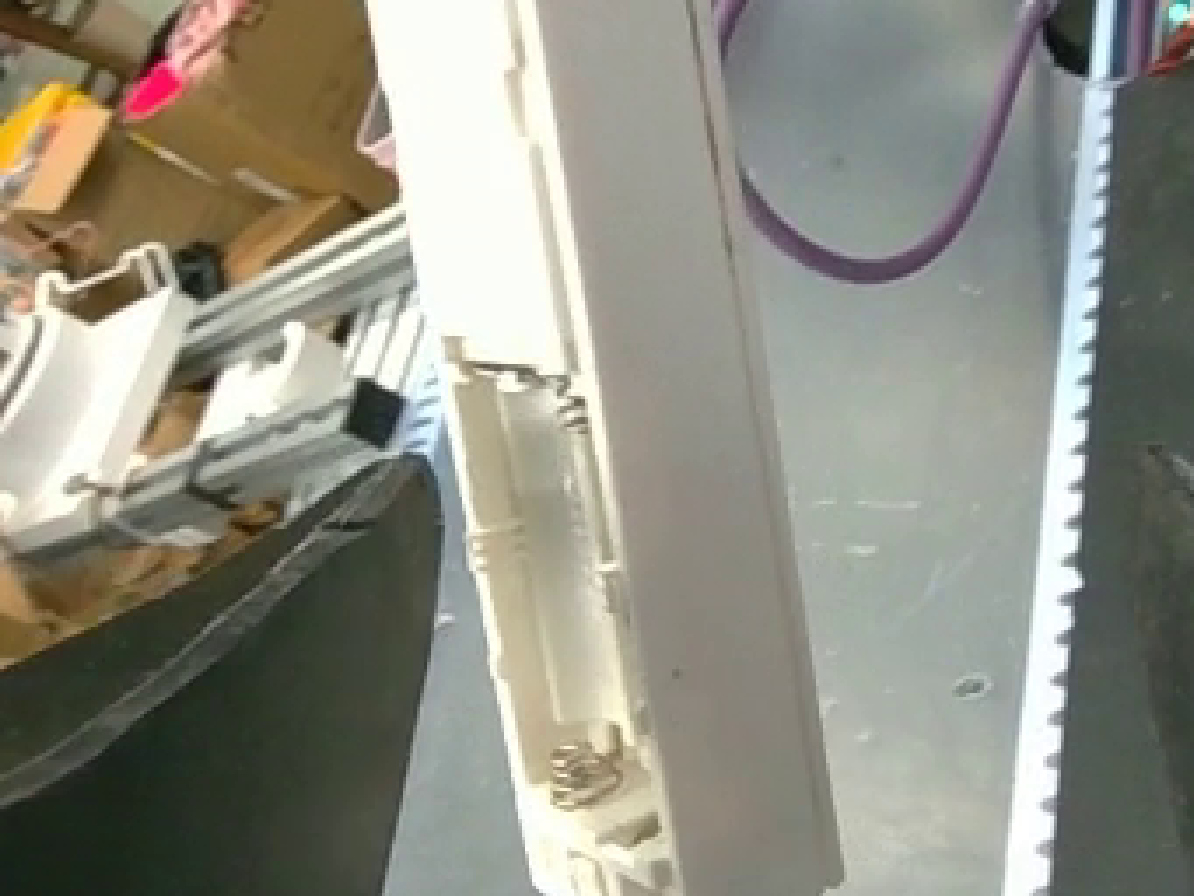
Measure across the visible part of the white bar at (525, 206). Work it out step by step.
Physical size ≈ 3.3 cm
Endpoints: (411, 227), (735, 168)
Size in pixels = √((735 − 411)² + (227 − 168)²) = 329 px
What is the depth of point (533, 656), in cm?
15.7
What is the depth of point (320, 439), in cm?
76.3
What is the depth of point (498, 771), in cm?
53.4
